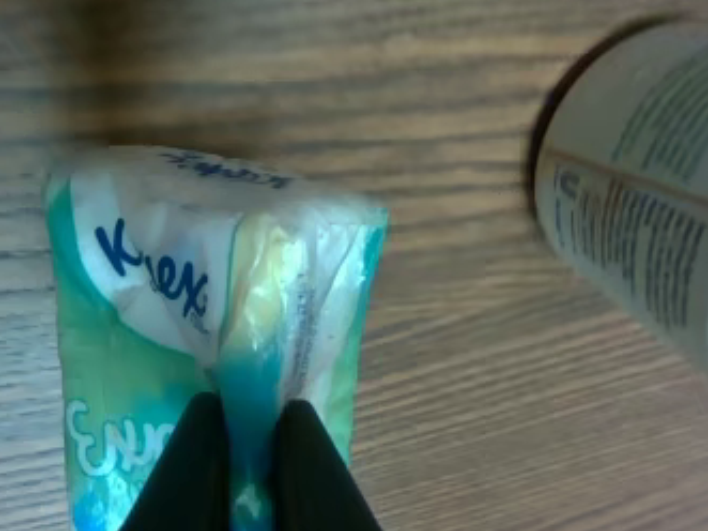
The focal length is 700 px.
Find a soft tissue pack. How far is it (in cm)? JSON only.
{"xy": [217, 253], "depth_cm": 8.9}
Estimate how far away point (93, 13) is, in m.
0.128
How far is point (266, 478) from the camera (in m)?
0.081
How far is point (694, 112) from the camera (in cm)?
12.8
